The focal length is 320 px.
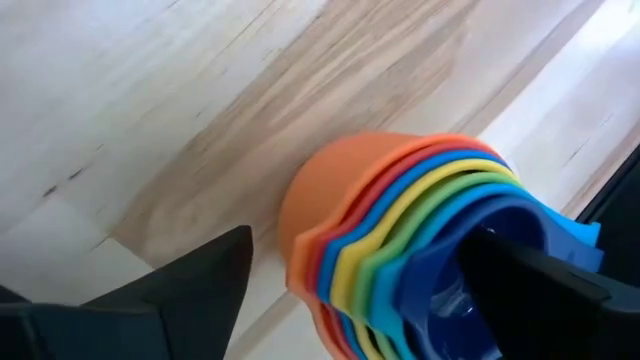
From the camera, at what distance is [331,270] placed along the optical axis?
0.090m

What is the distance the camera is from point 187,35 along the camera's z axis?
102 mm

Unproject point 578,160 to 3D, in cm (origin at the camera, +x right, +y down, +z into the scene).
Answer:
(19.3, -1.7, 24.1)

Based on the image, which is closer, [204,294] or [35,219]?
[204,294]

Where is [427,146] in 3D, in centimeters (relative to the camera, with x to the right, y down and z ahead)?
(3.2, -1.1, 9.8)

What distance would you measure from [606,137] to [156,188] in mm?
314

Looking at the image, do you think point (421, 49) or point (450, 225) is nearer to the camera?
point (450, 225)

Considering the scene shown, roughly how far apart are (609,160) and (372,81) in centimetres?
25.1

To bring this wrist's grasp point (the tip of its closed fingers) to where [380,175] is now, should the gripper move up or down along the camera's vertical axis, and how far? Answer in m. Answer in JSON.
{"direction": "up", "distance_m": 0.021}

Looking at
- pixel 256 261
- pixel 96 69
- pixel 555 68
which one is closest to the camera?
pixel 96 69

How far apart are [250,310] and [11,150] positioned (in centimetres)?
10.4

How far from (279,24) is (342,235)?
3.03 inches

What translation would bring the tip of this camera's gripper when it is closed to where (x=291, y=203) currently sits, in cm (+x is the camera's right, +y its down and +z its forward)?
(-2.3, -1.1, 2.1)

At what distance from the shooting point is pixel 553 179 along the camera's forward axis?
23.4 cm

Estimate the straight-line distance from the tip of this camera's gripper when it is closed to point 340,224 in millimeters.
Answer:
16

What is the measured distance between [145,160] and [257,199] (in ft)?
0.141

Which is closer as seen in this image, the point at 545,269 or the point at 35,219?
the point at 545,269

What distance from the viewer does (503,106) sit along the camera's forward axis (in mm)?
182

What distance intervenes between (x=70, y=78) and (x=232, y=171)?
55 millimetres

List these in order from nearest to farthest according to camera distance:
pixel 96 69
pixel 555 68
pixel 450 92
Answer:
1. pixel 96 69
2. pixel 450 92
3. pixel 555 68

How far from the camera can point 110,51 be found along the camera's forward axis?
94 mm

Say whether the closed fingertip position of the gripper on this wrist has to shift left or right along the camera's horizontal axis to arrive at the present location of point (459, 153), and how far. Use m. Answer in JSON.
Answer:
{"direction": "right", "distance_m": 0.031}

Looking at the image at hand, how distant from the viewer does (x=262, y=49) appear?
11.3cm

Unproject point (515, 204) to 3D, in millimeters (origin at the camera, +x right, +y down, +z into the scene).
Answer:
(55, 6, 92)

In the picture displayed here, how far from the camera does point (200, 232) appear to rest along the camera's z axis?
12.5cm

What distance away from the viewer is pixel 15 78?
0.086 m

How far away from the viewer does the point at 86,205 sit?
0.104m
